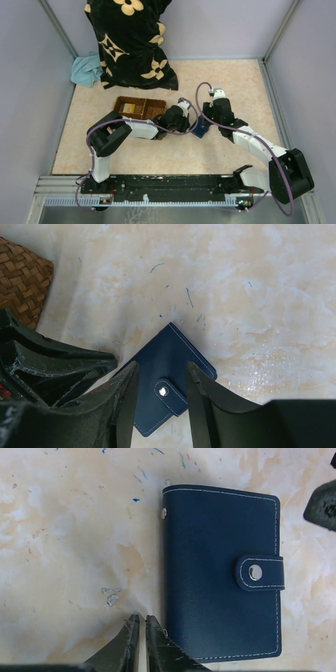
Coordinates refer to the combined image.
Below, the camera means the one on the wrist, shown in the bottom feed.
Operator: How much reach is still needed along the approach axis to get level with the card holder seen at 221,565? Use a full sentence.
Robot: Only counting the approach direction, the card holder seen at 221,565 is forward of the fingertip plane by 2.6 centimeters.
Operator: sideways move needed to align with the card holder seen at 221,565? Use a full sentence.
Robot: Compared with the fingertips, the card holder seen at 221,565 sits off to the side by 4.7 centimeters right.
